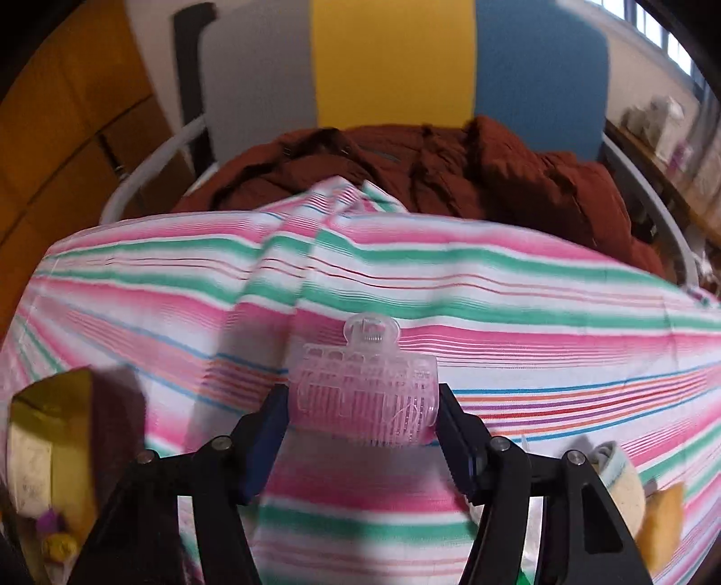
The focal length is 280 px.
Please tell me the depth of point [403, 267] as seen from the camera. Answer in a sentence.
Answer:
The photo places point [403, 267] at a depth of 19 cm.
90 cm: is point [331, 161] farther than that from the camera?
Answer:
Nope
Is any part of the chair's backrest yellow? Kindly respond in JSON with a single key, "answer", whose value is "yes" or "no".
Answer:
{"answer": "yes"}
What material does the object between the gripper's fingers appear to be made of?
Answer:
Translucent plastic
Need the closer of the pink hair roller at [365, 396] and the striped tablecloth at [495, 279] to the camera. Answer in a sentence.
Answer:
In the comparison between the pink hair roller at [365, 396] and the striped tablecloth at [495, 279], the closer to the camera is the pink hair roller.
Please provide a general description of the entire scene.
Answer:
A black two-fingered gripper is positioned over a surface covered with a cloth striped in pink, green, white and other colours, with a translucent pink object between its fingers. An olive-yellow container stands at the left, and a few small items lie at the lower right. Beyond the surface is a chair with a grey, yellow and blue backrest, with a reddish-brown garment in front of it.
